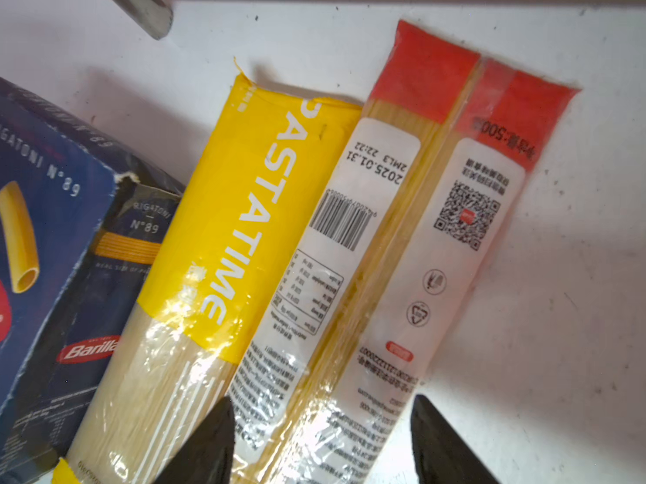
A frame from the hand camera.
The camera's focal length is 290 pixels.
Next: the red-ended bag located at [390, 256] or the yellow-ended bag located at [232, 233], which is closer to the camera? The red-ended bag.
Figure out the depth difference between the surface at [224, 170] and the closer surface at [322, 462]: About 3.2 centimeters.
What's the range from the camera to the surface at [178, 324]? About 16.3 centimeters.
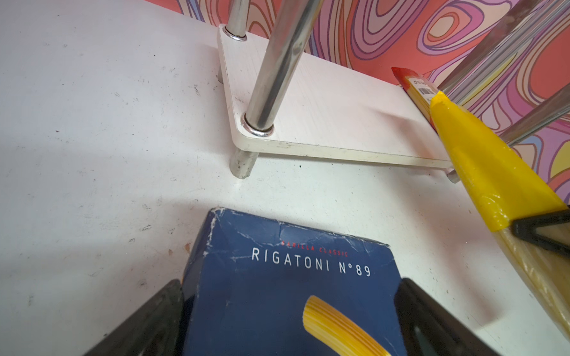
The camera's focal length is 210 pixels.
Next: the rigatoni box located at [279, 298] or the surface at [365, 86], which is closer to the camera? The rigatoni box located at [279, 298].
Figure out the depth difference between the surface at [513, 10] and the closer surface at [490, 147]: About 14.3 centimeters.
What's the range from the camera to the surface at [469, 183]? About 23.6 centimeters.
